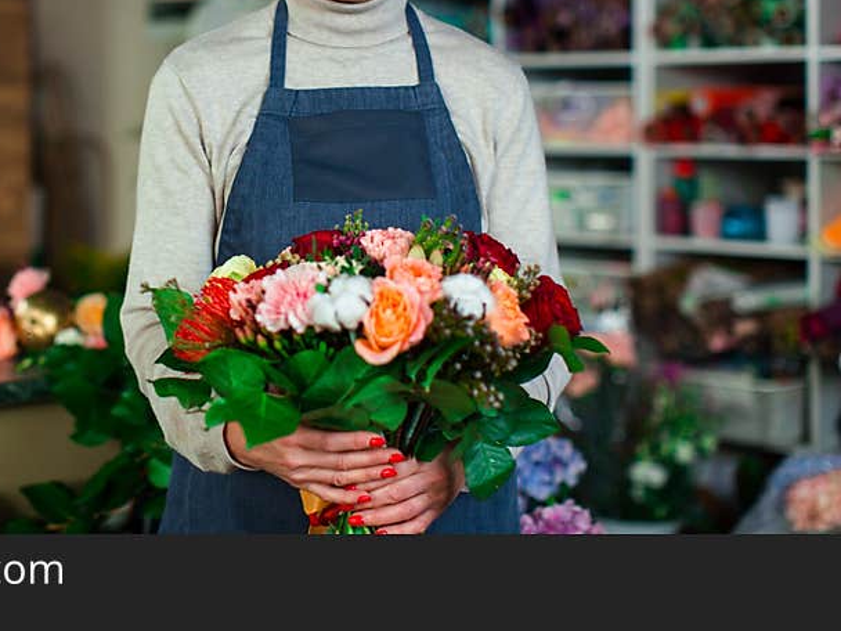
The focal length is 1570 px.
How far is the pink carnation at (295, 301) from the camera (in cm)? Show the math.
Edge pixels: (262, 281), (325, 281)
Real span ≈ 5.9 cm
Span in pixels = 325 − 262 = 63 px
Depth = focal length × real span ÷ span in pixels = 1570 × 5.9 ÷ 63 = 147.0 cm
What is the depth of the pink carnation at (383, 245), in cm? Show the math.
Edge pixels: (359, 242), (412, 242)
Real span ≈ 5.2 cm
Span in pixels = 412 − 359 = 53 px
Depth = focal length × real span ÷ span in pixels = 1570 × 5.2 ÷ 53 = 154.0 cm
